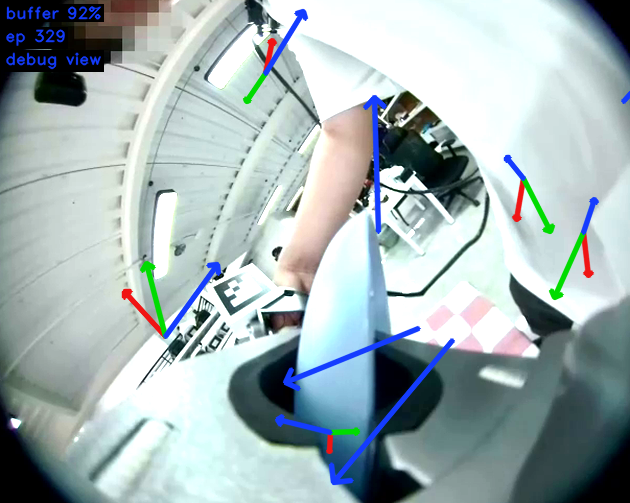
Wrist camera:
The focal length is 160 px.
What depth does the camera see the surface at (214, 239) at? about 11 ft
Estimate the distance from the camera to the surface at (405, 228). about 7 ft
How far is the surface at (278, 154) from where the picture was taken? about 11 ft
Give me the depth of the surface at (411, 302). about 5 ft
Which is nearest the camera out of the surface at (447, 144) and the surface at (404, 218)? the surface at (447, 144)
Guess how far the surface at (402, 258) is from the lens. about 6 ft
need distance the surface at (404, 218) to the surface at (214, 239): about 13 ft
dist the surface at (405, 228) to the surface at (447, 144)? about 4 ft
